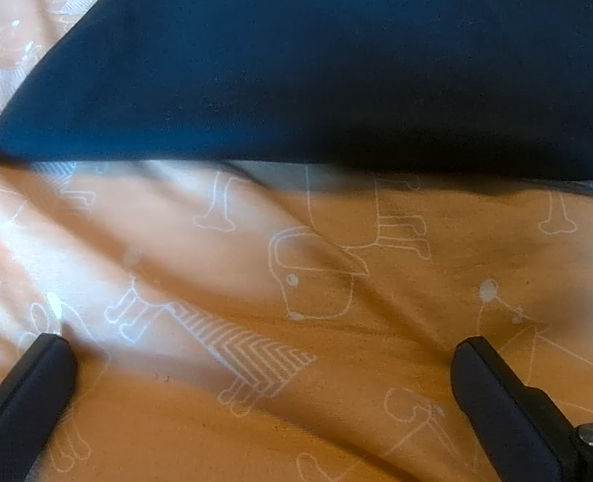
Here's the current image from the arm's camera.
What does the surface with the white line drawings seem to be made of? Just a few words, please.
Soft woven fabric
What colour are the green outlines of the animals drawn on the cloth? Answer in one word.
White
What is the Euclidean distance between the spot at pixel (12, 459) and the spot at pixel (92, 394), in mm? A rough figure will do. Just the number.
25
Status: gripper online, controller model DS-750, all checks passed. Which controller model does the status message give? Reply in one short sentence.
The controller model is DS-750.
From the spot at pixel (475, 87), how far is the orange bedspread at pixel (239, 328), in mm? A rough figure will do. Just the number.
102
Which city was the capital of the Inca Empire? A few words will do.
Cusco, in modern Peru
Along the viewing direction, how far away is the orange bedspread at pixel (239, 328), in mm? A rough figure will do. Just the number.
93
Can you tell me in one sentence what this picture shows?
Two dark gripper fingers reach over a wrinkled orange cloth printed with white line drawings of animals, with a dark blue item lying across the top.
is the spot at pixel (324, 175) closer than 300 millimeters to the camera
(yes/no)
yes
